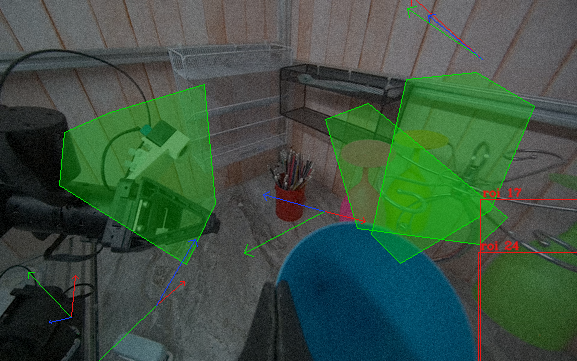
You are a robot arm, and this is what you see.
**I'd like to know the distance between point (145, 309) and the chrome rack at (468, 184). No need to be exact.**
Approximately 607 millimetres.

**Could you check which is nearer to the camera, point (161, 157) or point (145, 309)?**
Point (161, 157) sits closer.

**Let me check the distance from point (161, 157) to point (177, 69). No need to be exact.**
approx 357 millimetres

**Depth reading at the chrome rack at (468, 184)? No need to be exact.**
Close to 242 millimetres.

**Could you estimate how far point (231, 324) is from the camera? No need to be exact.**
About 415 millimetres.

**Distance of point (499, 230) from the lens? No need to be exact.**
Looks like 431 millimetres.

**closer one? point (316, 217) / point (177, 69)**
Looks like point (177, 69).

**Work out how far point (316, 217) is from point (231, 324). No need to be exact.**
roughly 360 millimetres

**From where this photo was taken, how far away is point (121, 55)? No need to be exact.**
It's 475 millimetres away.

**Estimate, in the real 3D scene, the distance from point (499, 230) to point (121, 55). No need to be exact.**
Roughly 923 millimetres in a straight line.

